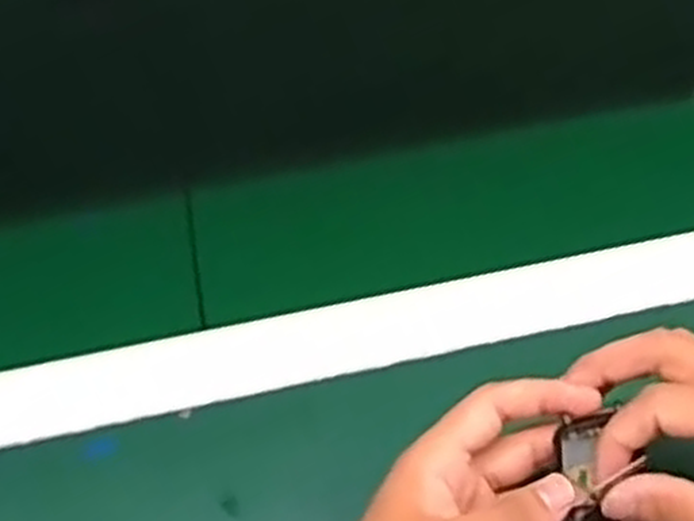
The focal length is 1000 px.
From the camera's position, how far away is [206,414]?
1.641 ft

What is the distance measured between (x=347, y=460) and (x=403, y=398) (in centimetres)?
4.2

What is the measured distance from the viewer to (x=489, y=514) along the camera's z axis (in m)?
0.38

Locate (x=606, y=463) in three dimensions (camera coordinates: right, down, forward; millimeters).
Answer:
(103, 81, 387)

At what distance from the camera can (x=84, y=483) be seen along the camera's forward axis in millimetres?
485

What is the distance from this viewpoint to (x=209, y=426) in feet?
1.63

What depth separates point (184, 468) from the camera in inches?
19.16

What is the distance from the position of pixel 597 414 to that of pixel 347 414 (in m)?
0.14

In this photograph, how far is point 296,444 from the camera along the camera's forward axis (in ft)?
1.60

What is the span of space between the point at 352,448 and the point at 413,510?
4.00 inches

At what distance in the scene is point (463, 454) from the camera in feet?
1.30

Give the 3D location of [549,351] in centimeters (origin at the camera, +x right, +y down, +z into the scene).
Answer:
(10.4, 4.6, 50.4)

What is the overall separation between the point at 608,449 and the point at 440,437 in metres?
0.07

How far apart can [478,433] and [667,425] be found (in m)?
0.07

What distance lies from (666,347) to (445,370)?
139 millimetres

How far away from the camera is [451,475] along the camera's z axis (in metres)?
0.39

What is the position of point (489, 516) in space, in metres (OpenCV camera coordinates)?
(0.054, 0.097, 0.375)

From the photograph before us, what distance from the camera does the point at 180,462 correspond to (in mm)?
488
